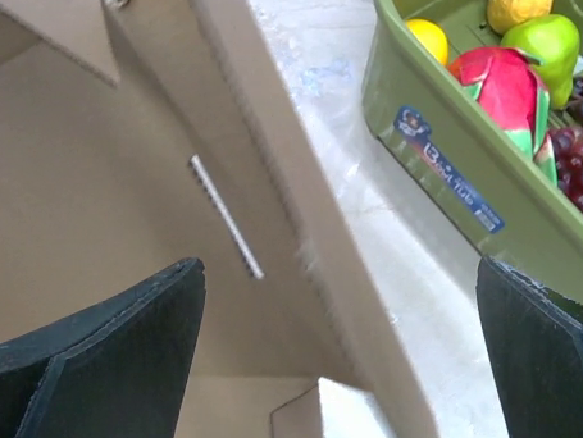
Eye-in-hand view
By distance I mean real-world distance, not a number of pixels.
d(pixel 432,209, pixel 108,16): 35 centimetres.
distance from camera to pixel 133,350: 10 centimetres.
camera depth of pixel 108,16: 17 centimetres.
